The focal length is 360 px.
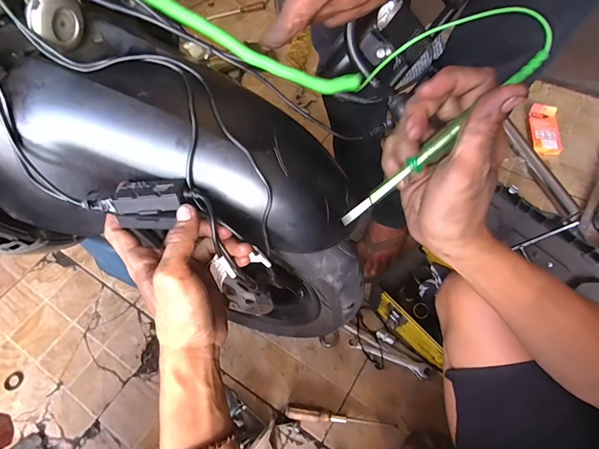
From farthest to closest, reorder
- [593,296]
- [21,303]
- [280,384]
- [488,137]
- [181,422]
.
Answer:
1. [21,303]
2. [280,384]
3. [593,296]
4. [181,422]
5. [488,137]

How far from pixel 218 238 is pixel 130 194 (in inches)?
3.45

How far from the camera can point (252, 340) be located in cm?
77.7

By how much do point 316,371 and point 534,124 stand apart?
894mm

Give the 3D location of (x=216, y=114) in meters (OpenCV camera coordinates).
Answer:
(-0.082, -0.110, 0.367)

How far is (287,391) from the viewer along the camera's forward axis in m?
0.72

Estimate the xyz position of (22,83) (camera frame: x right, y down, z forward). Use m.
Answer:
(-0.254, -0.130, 0.351)

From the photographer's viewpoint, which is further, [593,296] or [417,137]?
[593,296]

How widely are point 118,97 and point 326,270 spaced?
0.30 m

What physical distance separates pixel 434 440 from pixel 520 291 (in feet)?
1.57

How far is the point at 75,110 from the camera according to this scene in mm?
361

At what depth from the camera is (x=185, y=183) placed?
1.158 feet

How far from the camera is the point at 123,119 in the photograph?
0.37 m

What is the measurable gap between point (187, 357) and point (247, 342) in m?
0.49

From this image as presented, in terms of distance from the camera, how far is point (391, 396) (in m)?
0.69

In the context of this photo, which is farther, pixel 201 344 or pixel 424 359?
pixel 424 359

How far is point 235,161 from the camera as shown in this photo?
373 mm

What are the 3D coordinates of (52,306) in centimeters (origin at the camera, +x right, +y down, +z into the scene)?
(-56.2, 18.8, 86.5)

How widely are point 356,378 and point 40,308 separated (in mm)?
732

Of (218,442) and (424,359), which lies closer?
(218,442)

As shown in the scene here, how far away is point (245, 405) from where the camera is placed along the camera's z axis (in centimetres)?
70.7

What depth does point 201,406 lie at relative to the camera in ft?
1.01

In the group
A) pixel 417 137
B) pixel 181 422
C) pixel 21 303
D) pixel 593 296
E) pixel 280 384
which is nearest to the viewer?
pixel 417 137
